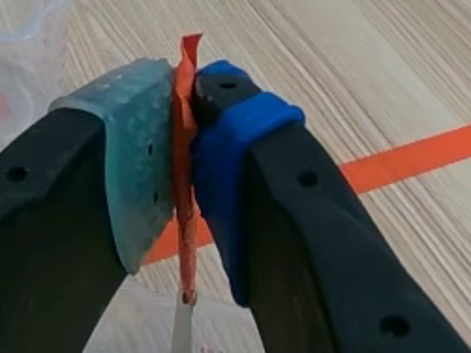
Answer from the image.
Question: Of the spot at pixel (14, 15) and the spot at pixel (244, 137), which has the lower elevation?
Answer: the spot at pixel (14, 15)

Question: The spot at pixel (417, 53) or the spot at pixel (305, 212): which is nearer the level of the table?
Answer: the spot at pixel (417, 53)

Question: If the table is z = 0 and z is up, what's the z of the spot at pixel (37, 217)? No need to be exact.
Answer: 8 inches

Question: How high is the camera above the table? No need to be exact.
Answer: 11 inches

